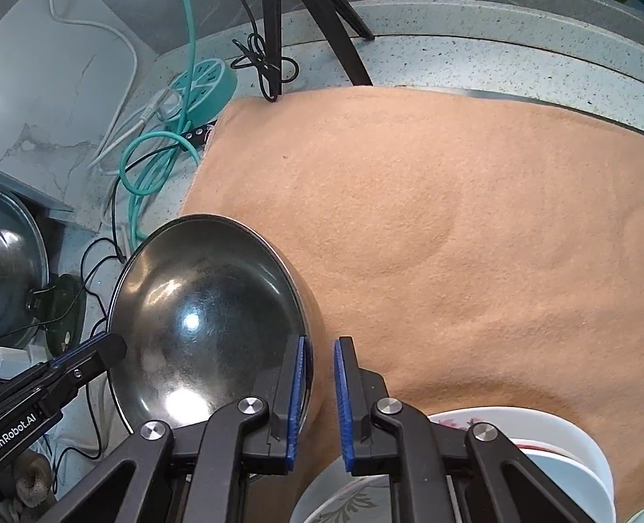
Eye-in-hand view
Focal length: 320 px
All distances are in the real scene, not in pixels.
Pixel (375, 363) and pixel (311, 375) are 7.0 cm apart.
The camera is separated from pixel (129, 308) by 17.1 cm.
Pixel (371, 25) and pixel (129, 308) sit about 37.1 cm from each other.
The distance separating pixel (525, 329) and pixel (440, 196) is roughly 9.8 cm.
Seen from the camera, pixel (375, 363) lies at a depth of 17.7 cm.
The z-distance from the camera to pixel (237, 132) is 26.7 cm.
